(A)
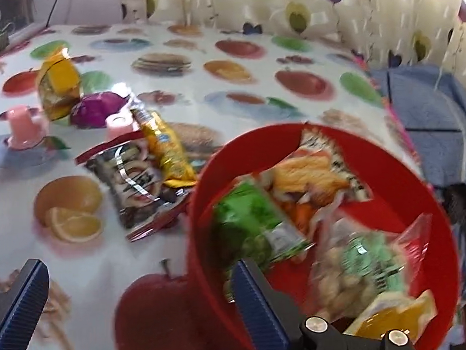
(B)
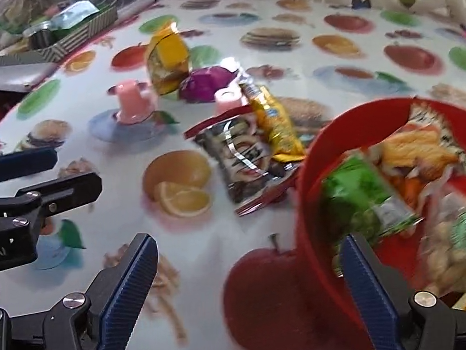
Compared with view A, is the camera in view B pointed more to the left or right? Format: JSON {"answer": "left"}
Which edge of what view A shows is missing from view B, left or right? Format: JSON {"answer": "right"}
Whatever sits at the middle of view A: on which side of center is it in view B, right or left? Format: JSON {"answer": "right"}
